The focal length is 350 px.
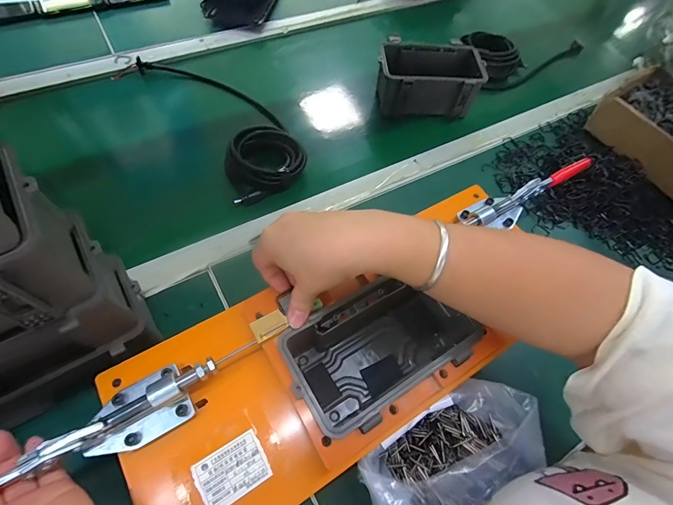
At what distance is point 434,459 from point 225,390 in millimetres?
201

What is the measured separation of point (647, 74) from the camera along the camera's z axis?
604mm

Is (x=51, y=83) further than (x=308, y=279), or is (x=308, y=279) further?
(x=51, y=83)

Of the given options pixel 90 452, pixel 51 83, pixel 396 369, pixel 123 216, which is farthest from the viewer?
pixel 123 216

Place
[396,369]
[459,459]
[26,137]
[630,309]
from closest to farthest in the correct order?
1. [630,309]
2. [459,459]
3. [396,369]
4. [26,137]

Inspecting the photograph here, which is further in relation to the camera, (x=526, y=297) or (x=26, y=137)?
(x=26, y=137)

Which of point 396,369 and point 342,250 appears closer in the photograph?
point 342,250

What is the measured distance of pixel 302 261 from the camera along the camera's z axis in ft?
0.845

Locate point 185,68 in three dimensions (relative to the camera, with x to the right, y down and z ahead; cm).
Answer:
(-27.9, -33.9, 65.3)

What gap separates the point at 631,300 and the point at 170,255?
0.499 metres

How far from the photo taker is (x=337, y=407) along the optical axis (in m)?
0.348

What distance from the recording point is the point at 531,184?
1.337 feet

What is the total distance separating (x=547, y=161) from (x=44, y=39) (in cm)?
93.0

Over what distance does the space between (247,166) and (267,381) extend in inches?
11.84

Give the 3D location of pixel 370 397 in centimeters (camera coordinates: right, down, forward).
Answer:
(3.5, 15.1, 35.6)

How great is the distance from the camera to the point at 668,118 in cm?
59.7

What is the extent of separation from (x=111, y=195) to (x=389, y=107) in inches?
51.53

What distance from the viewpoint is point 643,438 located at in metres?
0.218

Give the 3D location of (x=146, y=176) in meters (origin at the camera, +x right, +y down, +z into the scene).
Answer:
(-0.850, -0.337, 1.575)

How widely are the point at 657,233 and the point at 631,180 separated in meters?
0.090

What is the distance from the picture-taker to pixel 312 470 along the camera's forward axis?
0.289m

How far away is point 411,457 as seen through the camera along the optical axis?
31.2cm

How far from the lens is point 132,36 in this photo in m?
0.674
